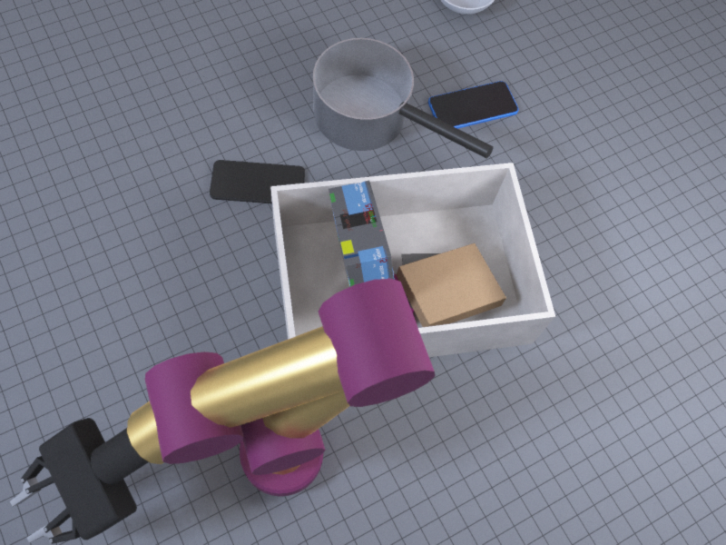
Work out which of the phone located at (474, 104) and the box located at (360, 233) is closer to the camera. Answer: the box
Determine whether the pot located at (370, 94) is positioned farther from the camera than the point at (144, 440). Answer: yep
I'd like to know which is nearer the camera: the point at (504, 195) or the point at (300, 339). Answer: the point at (300, 339)
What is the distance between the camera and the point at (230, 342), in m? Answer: 1.16 metres
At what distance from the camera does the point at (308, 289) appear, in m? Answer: 1.20 metres
